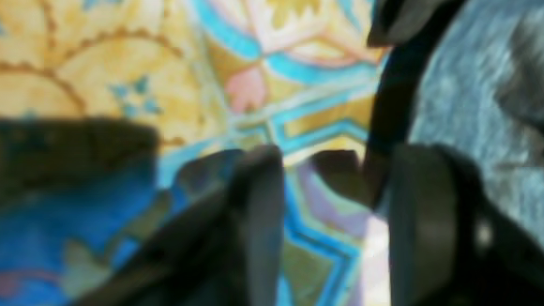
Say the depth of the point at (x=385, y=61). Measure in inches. 5.6 in
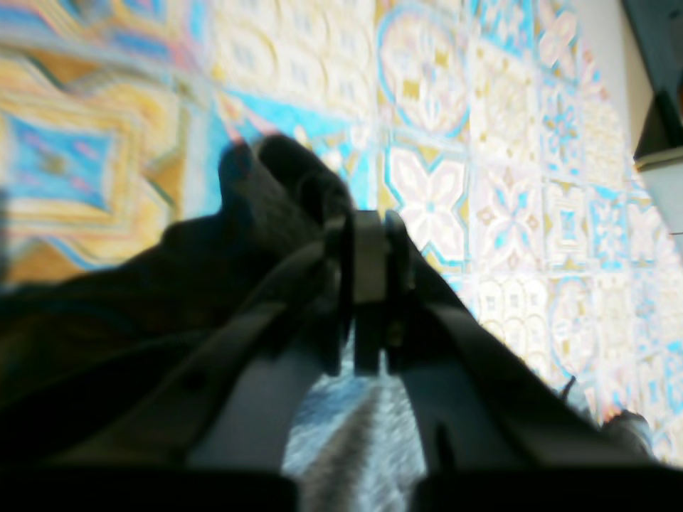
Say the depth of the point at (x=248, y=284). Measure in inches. 6.4 in
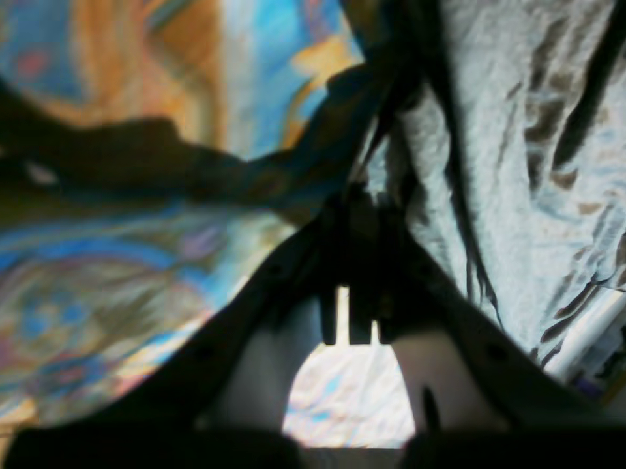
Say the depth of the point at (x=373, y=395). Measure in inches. 9.4 in
